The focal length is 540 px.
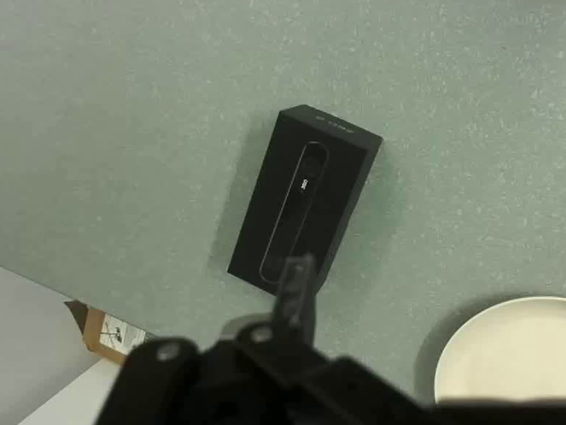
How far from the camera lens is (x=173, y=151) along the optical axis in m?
0.718

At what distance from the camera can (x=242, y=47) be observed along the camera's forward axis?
0.639 metres

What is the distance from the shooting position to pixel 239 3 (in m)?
0.625

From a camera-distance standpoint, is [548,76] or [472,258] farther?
[472,258]

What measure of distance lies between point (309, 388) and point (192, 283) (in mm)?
688

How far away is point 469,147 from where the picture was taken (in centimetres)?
56.5

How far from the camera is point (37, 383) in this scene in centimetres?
110.2

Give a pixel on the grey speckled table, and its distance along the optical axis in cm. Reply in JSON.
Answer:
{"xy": [501, 128], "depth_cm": 54.7}

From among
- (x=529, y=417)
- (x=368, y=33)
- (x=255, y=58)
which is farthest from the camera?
(x=255, y=58)

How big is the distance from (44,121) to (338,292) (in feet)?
1.539

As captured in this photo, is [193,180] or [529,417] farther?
[193,180]

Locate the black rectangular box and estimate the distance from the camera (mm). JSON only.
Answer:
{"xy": [304, 194], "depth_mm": 575}

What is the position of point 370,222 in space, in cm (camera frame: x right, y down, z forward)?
(10.5, 1.2, 63.5)

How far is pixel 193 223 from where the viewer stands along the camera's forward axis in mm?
735

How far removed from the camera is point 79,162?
2.563ft

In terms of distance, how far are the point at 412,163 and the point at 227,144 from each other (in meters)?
0.234

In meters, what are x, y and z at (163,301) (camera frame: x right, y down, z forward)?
(-0.168, 0.126, 0.792)

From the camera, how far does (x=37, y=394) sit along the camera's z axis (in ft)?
3.555

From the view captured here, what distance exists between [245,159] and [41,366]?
2.392ft
